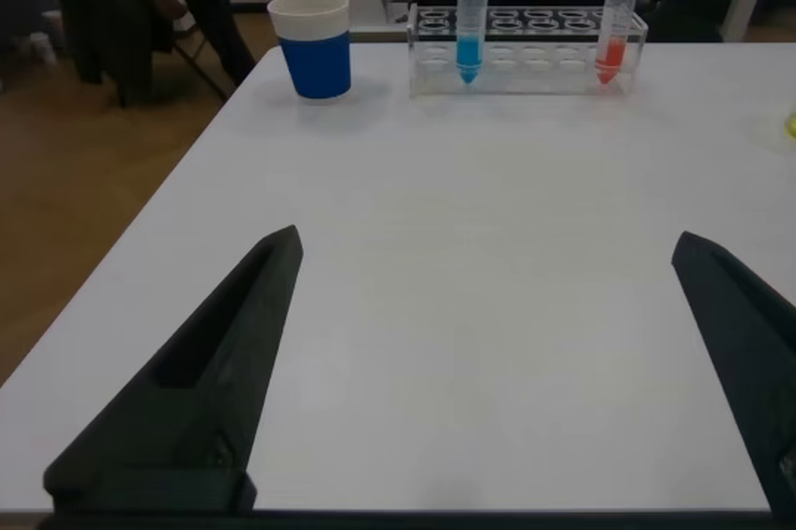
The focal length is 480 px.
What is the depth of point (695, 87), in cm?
53.2
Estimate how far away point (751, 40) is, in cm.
264.1
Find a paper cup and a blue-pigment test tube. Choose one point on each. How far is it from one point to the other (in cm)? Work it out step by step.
Paper cup: pixel (311, 21), depth ≈ 43.5 cm
Blue-pigment test tube: pixel (469, 68), depth ≈ 49.3 cm
Offset across the image ≈ 14.9 cm
Depth offset = 49.3 - 43.5 = 5.8 cm
Distance = √(offset across the image² + depth offset²) = √(14.9² + 5.8²) = 16.0 cm
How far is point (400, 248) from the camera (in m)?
0.34
